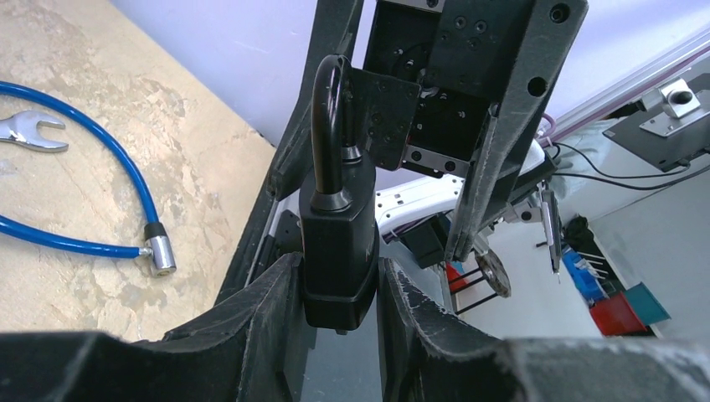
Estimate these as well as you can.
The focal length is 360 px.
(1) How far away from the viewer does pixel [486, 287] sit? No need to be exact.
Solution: The camera is 255cm from pixel [486, 287].
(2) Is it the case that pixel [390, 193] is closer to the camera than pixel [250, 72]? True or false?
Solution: true
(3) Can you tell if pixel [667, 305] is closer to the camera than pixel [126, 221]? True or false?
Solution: false
